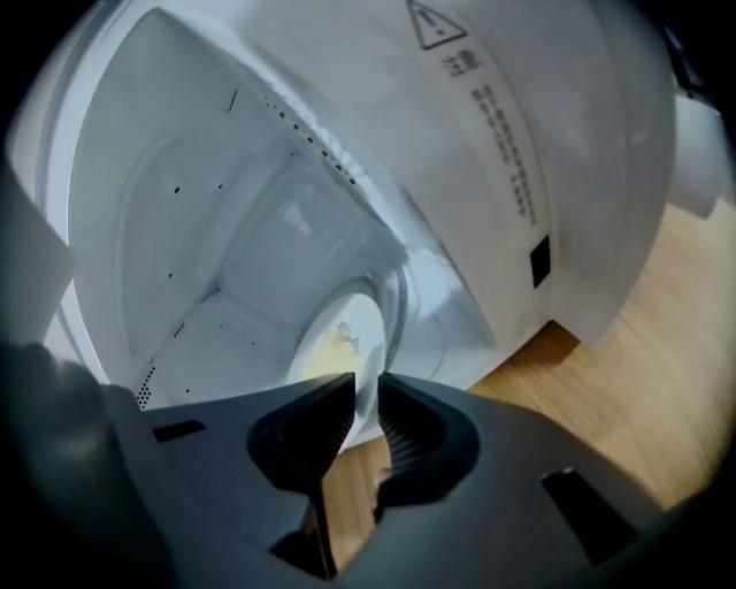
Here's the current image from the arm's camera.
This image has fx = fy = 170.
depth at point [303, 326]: 28 cm
